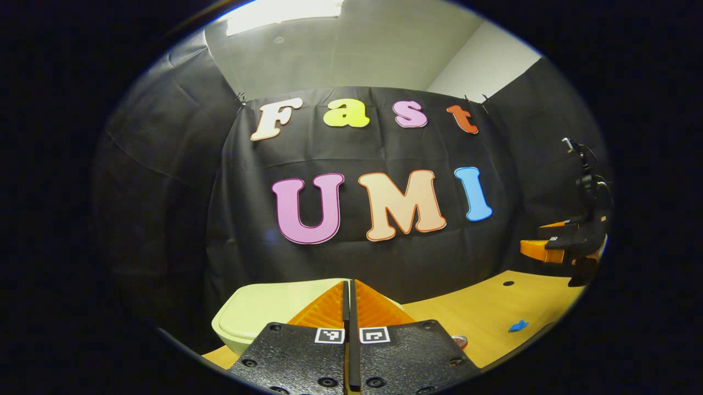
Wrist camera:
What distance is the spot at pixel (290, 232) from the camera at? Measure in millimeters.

The depth is 622 mm.

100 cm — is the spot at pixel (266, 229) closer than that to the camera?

Yes.

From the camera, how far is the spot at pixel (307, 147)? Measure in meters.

It's roughly 0.702 m from the lens.

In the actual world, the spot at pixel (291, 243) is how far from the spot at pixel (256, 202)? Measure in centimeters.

~24.0 cm

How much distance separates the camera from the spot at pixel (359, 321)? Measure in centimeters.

7.8 cm.

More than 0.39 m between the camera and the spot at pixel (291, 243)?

Yes.

